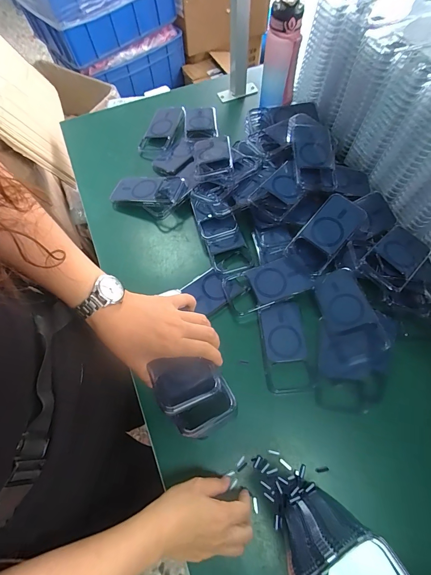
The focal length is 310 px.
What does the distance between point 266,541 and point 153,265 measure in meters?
0.457

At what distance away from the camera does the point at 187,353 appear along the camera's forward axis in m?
0.347

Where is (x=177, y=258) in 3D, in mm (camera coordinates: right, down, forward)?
(-72, -55, 579)

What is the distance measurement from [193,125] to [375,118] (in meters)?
0.381

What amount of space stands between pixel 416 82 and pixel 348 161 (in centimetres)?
18.2

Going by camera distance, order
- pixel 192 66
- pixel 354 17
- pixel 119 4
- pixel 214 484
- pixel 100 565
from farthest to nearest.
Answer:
pixel 192 66, pixel 119 4, pixel 354 17, pixel 214 484, pixel 100 565

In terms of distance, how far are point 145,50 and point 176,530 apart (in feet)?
6.115

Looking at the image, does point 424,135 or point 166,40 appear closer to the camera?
point 424,135

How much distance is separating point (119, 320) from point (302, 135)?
21.27 inches

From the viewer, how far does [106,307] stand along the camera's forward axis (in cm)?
31.8

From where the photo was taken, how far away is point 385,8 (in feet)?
1.982

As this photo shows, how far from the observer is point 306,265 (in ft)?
1.762

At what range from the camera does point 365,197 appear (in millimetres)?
566

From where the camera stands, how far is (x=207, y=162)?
60.6cm

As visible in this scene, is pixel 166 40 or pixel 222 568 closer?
pixel 222 568

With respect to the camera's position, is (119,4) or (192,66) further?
(192,66)

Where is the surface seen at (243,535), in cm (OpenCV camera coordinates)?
(3.4, 30.0, 36.9)

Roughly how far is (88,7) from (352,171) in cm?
140.7

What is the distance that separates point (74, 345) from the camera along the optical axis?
0.483 m

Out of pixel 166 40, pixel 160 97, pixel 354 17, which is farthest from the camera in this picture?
pixel 166 40

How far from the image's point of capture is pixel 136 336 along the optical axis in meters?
0.330

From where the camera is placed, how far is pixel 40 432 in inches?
10.21

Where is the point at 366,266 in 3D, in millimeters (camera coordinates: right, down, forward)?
(247, -35, 500)
